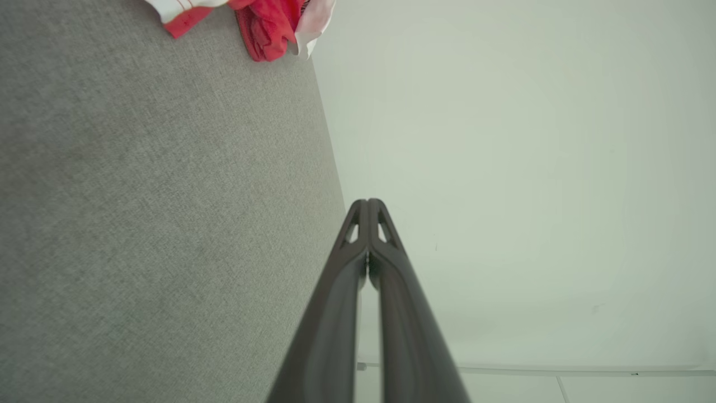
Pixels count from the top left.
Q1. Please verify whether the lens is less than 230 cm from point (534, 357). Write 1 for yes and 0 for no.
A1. 1

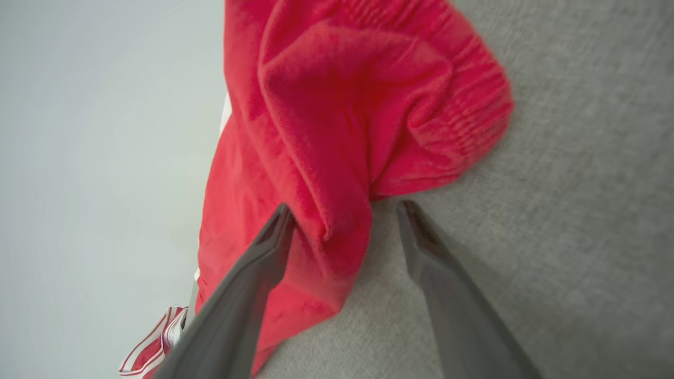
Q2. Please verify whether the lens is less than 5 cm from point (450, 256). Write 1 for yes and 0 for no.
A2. 0

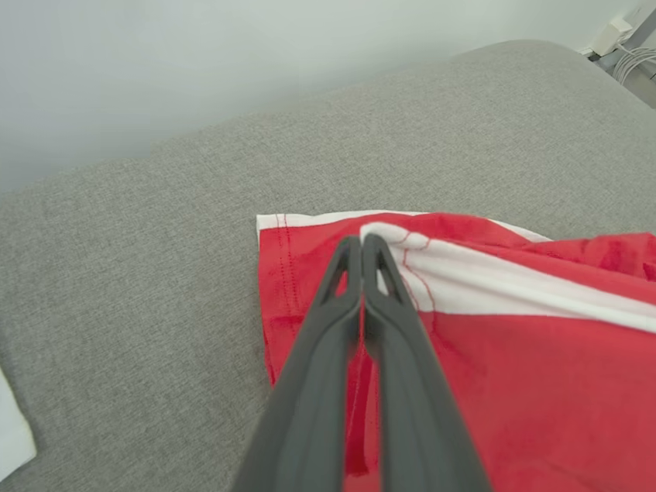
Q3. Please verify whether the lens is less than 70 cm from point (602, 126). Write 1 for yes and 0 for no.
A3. 1

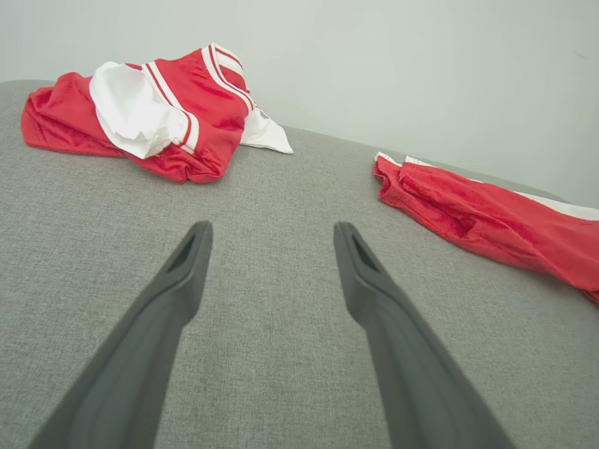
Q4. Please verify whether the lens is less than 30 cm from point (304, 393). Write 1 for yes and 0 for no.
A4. 1

